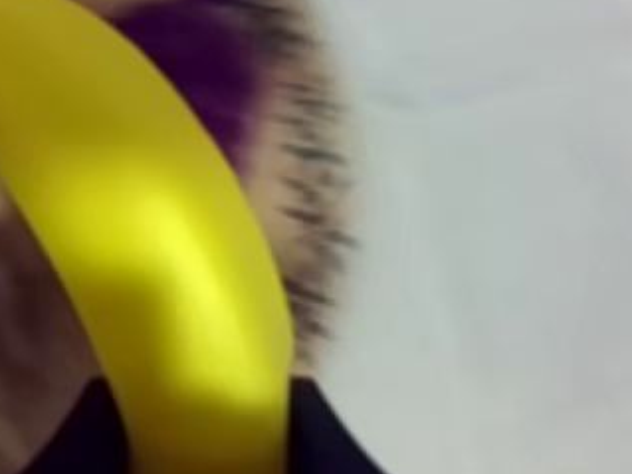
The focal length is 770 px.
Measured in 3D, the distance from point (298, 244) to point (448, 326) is 86 mm.
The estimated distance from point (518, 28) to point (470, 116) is 54 mm.
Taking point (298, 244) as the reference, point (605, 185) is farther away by 85 mm.
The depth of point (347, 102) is 309 mm.
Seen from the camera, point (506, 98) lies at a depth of 345 mm.
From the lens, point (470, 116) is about 336 mm away.
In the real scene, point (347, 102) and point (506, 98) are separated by 84 mm, point to point.
